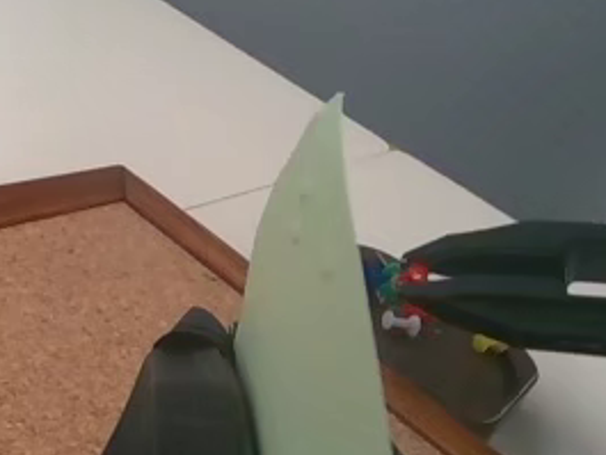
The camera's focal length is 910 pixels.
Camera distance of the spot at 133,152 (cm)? Roughly 41.6 cm
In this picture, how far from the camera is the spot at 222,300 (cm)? Roughly 28.8 cm
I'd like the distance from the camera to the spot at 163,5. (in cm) Roughly 70.9 cm
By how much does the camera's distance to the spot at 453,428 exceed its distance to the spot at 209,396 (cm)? Roughly 20.7 cm
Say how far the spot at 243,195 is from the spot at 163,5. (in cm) Roughly 33.8 cm
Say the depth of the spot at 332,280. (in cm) Roughly 7.2 cm
